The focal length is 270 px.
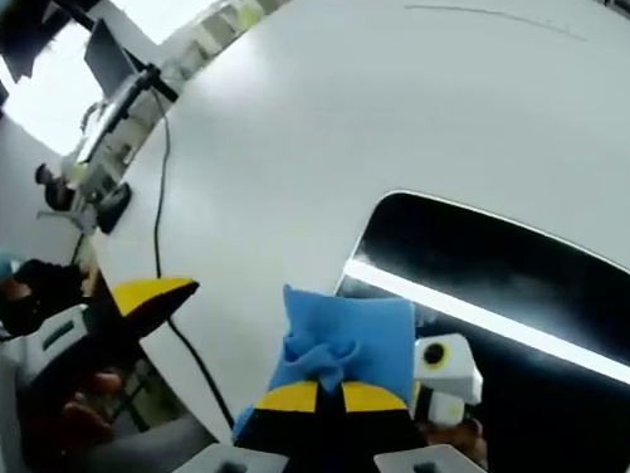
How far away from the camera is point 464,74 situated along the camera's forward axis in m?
0.184

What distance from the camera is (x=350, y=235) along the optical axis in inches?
6.51

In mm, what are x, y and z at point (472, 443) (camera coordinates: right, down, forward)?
(76, 97, 80)

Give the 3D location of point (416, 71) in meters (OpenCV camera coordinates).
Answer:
(0.097, -0.164, 0.208)

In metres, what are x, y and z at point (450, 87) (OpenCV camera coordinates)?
(0.117, -0.134, 0.184)

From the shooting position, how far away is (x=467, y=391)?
0.093m

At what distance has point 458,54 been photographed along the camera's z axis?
19.9cm

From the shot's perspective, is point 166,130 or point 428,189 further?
point 166,130

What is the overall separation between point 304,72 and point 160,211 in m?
0.248

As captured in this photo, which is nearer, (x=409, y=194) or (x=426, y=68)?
(x=409, y=194)

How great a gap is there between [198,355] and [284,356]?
0.355 ft

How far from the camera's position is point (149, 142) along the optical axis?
45.0cm

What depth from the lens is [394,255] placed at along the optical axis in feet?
0.468

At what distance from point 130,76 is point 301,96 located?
59.6 cm

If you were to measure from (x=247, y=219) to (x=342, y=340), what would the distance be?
0.438 ft

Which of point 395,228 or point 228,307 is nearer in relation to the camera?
point 395,228

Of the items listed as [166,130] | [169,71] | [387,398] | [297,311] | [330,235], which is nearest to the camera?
[387,398]

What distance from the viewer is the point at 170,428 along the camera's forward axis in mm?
137

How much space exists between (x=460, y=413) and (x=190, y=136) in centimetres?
42.8

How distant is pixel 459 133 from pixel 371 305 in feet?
0.458

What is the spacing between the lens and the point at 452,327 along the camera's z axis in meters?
0.114

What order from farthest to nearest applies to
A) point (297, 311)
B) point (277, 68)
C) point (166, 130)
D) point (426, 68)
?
point (166, 130), point (277, 68), point (426, 68), point (297, 311)

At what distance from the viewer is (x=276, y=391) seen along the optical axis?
91 millimetres
